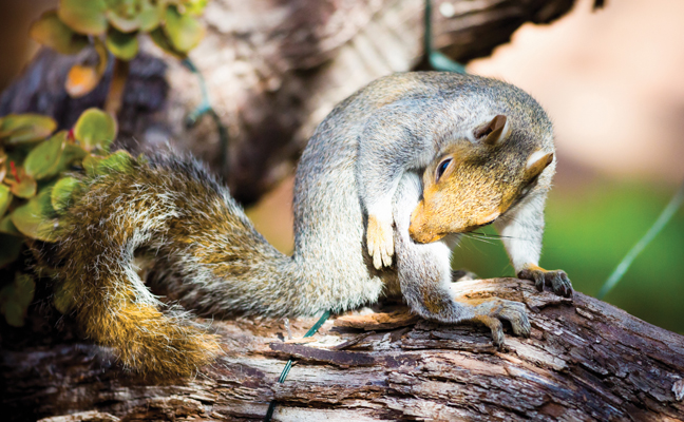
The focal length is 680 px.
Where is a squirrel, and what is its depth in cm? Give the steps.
Pixel: (341, 224)
Edges: (62, 291), (552, 160)
Span in the image = sqrt((552 - 62)^2 + (291 - 160)^2) = 507 px
Actual span ≈ 24.0 cm
Distance = focal length * actual span / span in the image = 680 * 24.0 / 507 = 32.2 cm
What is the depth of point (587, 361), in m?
0.286
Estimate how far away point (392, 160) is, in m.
0.316
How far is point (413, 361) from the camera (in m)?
0.300
